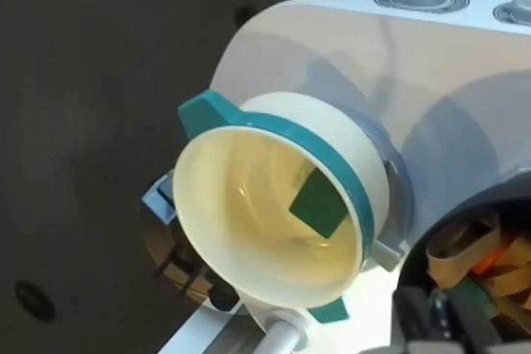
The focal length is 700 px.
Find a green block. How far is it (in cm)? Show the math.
Pixel: (321, 210)
Endpoints: (301, 188), (343, 220)
Size in pixels = √((343 - 301)² + (220 - 188)²) = 53 px
Physical size ≈ 3.4 cm
Depth = focal length × physical size / size in pixels = 700 × 3.4 / 53 = 44.9 cm
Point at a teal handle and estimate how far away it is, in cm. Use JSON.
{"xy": [207, 113], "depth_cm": 40.6}
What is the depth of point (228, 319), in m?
1.97
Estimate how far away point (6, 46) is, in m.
2.10
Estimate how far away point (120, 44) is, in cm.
192.0
